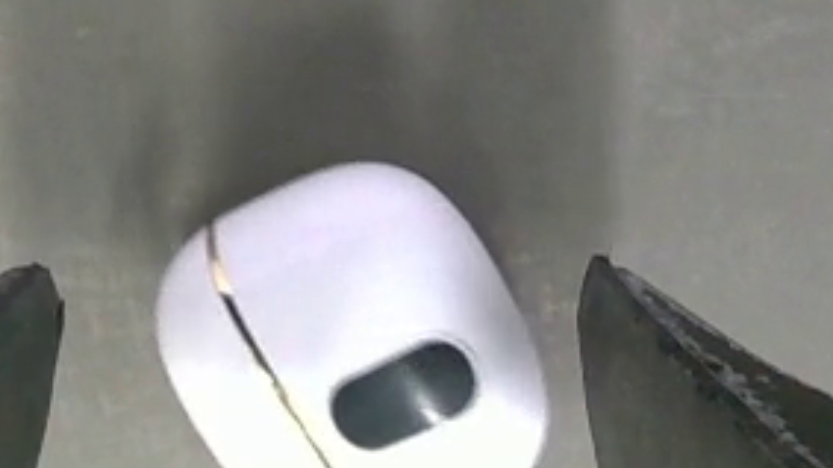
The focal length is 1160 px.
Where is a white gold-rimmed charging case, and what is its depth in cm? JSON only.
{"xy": [342, 339], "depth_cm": 14.4}
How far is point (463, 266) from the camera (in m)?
0.148
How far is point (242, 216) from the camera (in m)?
0.149
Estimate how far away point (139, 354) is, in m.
0.170
